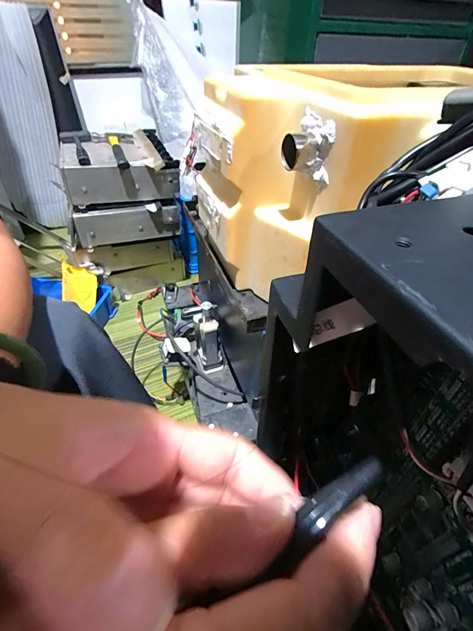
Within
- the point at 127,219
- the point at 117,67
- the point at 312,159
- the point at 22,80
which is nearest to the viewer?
the point at 312,159

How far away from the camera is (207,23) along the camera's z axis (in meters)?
1.367

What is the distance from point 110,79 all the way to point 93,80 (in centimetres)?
7.0

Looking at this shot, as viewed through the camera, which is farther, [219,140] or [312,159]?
[219,140]

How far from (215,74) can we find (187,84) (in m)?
0.129

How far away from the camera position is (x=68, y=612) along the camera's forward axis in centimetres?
5.8

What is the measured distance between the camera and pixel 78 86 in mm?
1379

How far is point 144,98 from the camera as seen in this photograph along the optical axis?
139.0 cm

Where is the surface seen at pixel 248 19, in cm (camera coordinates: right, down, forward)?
(5.2, -134.8, 146.1)

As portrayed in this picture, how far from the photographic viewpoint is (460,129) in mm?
154

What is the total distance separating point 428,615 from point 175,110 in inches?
63.25

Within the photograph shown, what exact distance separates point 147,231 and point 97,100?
0.980 metres

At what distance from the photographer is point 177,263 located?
3.365 ft

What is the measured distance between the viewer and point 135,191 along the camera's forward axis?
2.589ft

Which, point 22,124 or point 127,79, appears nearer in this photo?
point 22,124

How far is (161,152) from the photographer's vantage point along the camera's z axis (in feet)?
2.683

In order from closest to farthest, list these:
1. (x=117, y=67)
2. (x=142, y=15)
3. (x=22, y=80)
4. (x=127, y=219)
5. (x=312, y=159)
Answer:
(x=312, y=159), (x=127, y=219), (x=22, y=80), (x=142, y=15), (x=117, y=67)

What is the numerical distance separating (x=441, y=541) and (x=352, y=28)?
4.039 feet

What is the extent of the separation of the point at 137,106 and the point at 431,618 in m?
1.724

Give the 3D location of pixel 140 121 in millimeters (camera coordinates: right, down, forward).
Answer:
(-422, -850, 1411)

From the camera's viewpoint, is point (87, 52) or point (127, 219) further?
point (87, 52)

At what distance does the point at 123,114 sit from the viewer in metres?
1.404

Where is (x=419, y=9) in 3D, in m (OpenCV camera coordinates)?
(0.520, -0.870, 0.914)
